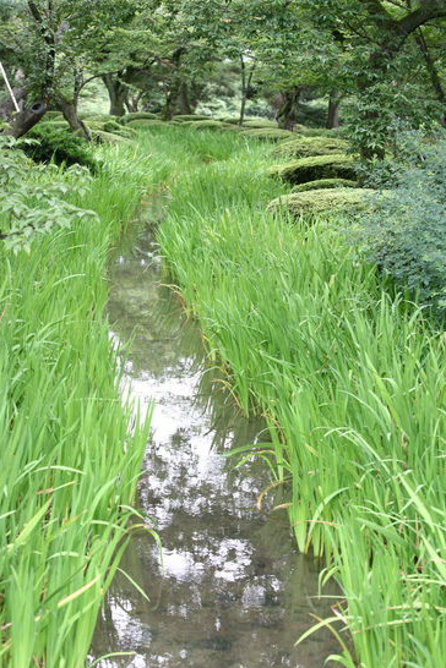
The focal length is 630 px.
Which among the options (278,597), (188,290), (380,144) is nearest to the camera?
(278,597)

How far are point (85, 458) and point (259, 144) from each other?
11.8 meters

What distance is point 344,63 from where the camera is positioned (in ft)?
18.8

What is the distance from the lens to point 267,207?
18.0ft

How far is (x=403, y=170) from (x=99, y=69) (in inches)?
332

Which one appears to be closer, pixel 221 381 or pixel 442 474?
pixel 442 474

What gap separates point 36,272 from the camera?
3881mm

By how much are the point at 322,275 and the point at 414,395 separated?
144cm

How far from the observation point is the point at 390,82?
5776 mm

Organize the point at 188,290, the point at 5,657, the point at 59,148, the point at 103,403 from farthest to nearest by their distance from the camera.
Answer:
1. the point at 59,148
2. the point at 188,290
3. the point at 103,403
4. the point at 5,657

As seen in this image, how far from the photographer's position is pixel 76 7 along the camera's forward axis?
6.68 meters

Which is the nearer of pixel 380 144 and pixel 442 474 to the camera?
pixel 442 474

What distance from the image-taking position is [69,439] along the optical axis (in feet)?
6.83

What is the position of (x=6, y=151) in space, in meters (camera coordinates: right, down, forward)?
(-0.91, -0.77, 2.68)

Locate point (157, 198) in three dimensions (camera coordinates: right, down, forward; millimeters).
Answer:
(-909, -1876, 8816)

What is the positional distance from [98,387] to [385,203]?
6.40 ft

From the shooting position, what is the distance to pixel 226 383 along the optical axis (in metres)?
3.35

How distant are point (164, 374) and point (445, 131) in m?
2.14

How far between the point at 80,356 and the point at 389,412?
1449 millimetres

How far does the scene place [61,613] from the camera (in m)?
1.49

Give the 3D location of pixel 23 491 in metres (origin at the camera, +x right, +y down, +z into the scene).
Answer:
(-0.61, 0.48, 1.92)

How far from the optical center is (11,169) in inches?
106

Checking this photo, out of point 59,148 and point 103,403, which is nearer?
point 103,403
